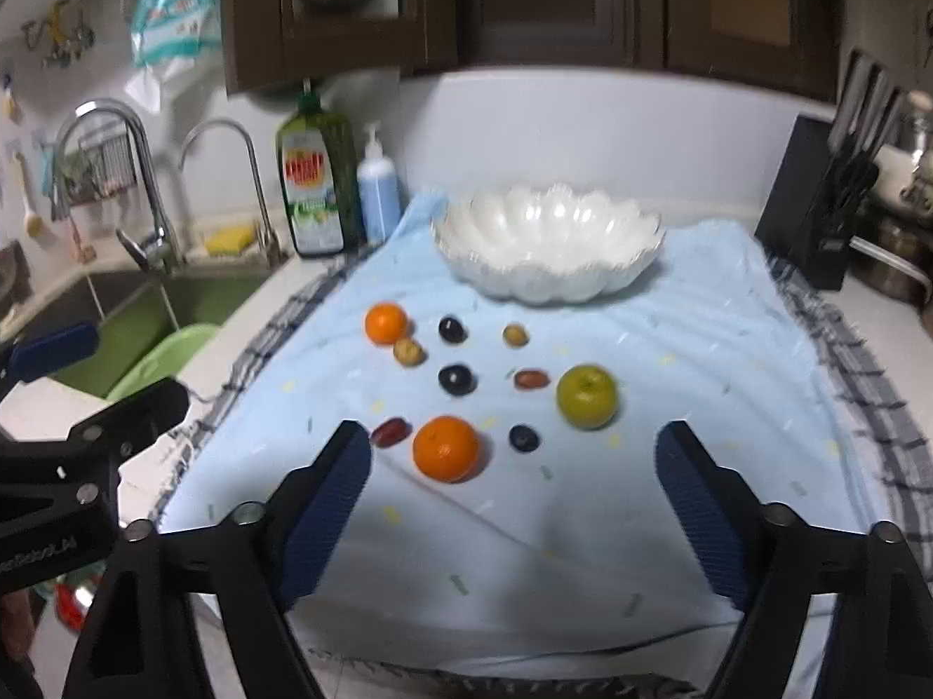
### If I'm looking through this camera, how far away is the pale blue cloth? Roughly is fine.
43 centimetres

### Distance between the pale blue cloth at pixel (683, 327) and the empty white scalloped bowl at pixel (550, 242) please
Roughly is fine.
24 centimetres

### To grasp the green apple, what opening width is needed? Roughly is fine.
5 centimetres

